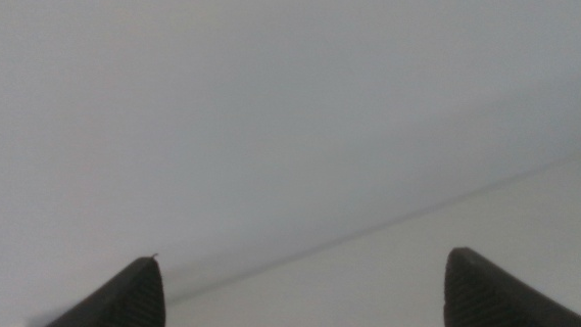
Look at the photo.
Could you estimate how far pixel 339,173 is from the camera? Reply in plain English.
From where the picture was taken, pixel 339,173 is about 666mm away.
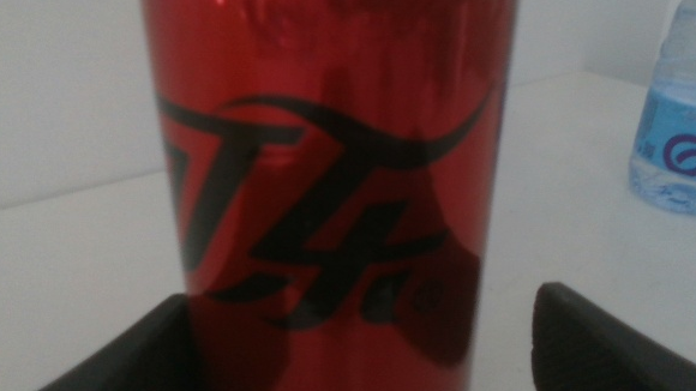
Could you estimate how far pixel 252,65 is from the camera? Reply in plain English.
From where the picture was taken, pixel 252,65 is about 102mm away.
